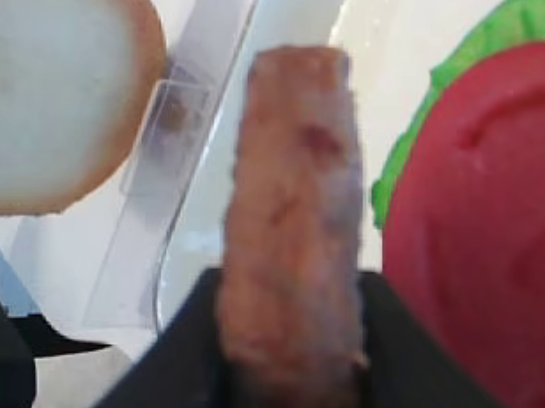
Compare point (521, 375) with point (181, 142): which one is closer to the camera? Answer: point (521, 375)
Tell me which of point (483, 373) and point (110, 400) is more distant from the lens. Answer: point (483, 373)
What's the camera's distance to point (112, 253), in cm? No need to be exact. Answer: approx. 29 centimeters
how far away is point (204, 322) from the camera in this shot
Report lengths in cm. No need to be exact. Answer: approx. 10 centimeters
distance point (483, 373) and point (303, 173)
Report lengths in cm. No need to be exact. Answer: approx. 10 centimeters
